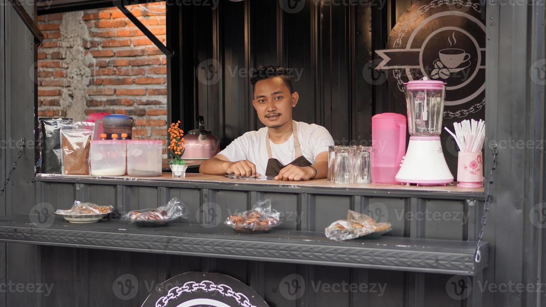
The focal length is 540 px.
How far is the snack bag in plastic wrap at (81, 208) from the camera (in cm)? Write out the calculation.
Edges: (56, 210), (113, 210)
Real span ≈ 27.0 cm
Apparent span = 113 - 56 = 57 px
Distance = focal length × real span / apparent span = 540 × 27.0 / 57 = 255.8 cm
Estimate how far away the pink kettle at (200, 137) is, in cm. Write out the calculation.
Edges: (200, 115), (200, 159)
Real span ≈ 33.1 cm
Apparent span = 159 - 115 = 44 px
Distance = focal length × real span / apparent span = 540 × 33.1 / 44 = 406.2 cm
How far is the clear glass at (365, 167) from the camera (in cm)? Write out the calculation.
Edges: (364, 146), (363, 183)
Real span ≈ 16.8 cm
Apparent span = √((364 - 363)² + (183 - 146)²) = 37 px
Distance = focal length × real span / apparent span = 540 × 16.8 / 37 = 245.2 cm
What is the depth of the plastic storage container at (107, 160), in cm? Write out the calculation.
Edges: (89, 157), (126, 157)
Real span ≈ 18.6 cm
Apparent span = 126 - 89 = 37 px
Distance = focal length × real span / apparent span = 540 × 18.6 / 37 = 271.5 cm
